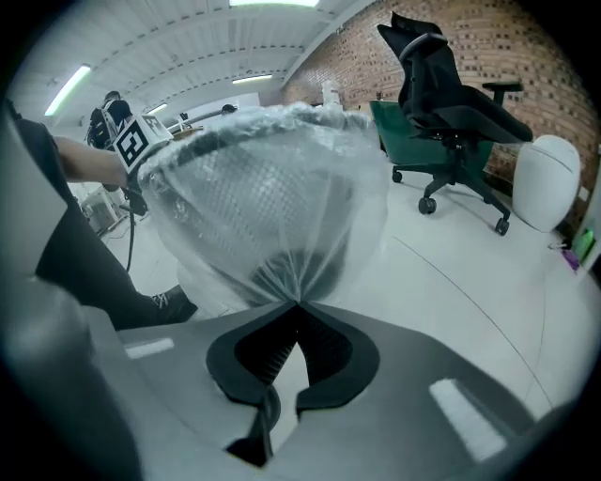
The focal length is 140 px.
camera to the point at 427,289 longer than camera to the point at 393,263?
No.
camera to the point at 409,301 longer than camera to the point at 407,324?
Yes.
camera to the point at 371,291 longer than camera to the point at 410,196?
No.
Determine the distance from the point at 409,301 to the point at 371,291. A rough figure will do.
8 cm.
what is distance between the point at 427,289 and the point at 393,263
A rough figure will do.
10 cm.
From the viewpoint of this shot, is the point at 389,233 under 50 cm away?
Yes.
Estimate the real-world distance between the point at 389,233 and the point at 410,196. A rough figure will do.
36 cm.
